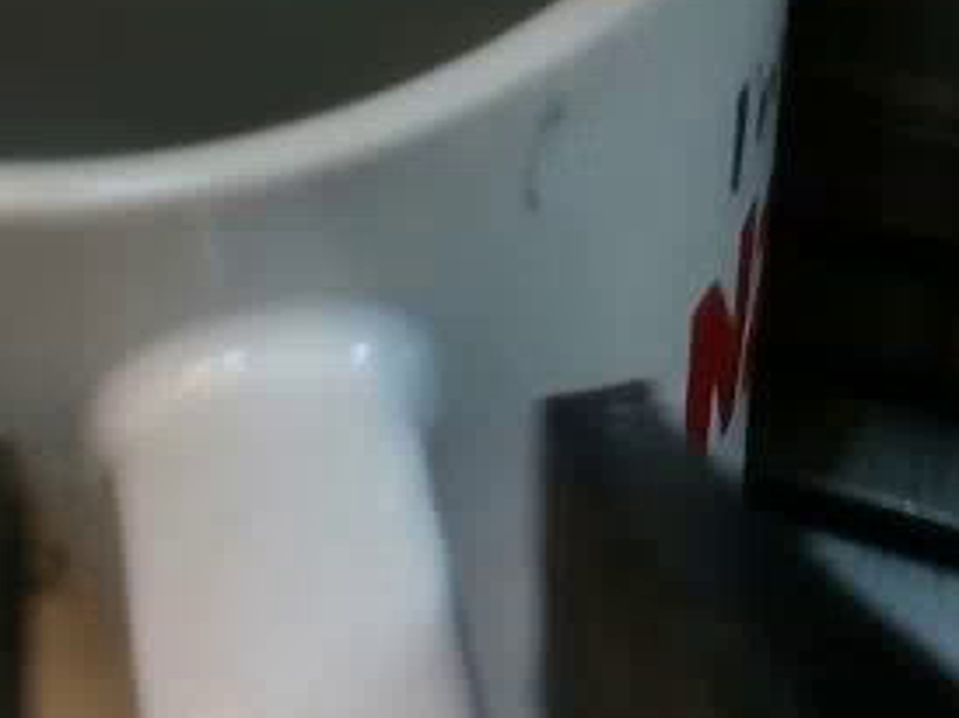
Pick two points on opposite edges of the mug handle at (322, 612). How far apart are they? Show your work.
Real size ≈ 1.6 cm
Opposite edges: (130, 641), (449, 594)
Size in pixels = √((449 - 130)² + (641 - 594)²) = 322 px
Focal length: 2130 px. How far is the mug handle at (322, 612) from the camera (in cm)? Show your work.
Distance = focal length · real size / size in pixels = 2130 · 1.6 / 322 = 10.6 cm
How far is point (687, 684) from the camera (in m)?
0.08
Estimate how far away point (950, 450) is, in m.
0.21
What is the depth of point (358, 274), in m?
0.11
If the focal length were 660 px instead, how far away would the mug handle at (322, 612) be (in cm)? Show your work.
Distance = focal length · real size / size in pixels = 660 · 1.6 / 322 = 3.3 cm
